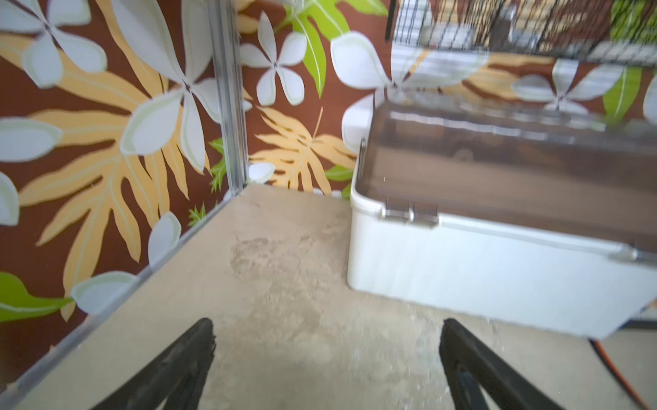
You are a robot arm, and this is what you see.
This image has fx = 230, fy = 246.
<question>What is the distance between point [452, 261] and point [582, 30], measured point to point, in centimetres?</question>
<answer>39.5</answer>
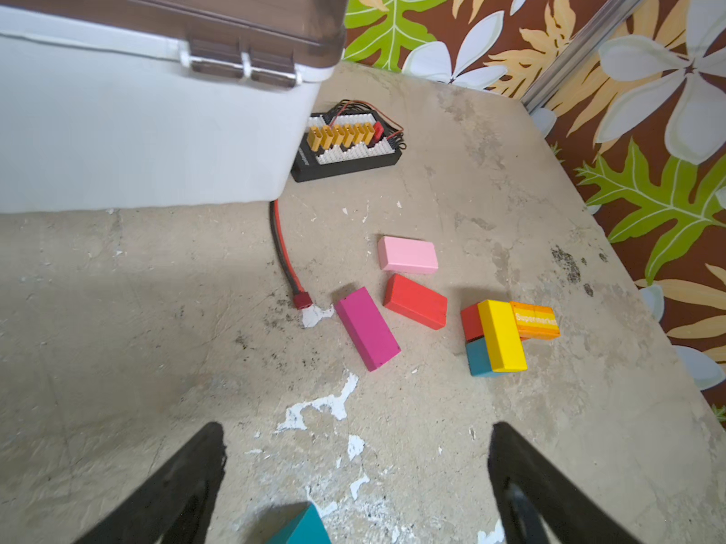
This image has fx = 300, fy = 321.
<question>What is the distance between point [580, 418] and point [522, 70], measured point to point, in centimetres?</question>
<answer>58.8</answer>
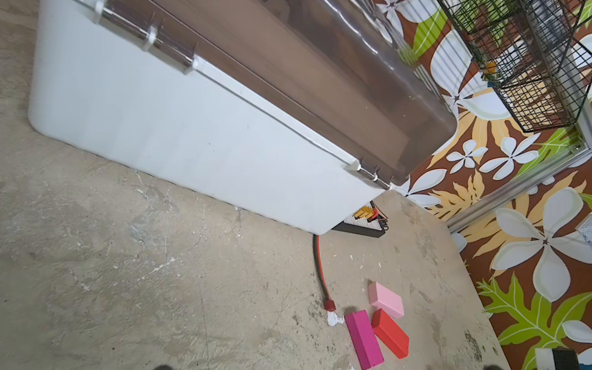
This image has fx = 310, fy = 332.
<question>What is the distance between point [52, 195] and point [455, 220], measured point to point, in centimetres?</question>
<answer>92.7</answer>
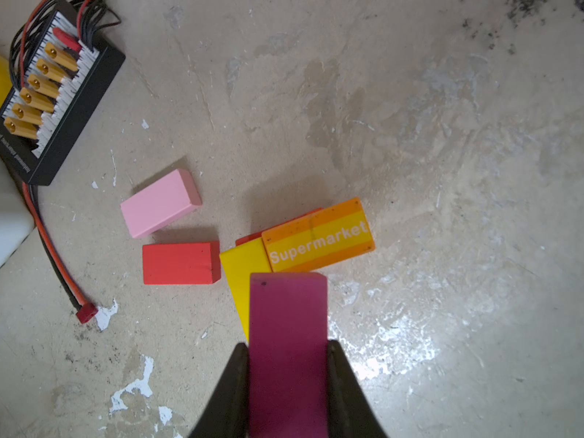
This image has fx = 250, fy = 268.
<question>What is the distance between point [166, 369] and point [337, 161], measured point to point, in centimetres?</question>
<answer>21.4</answer>
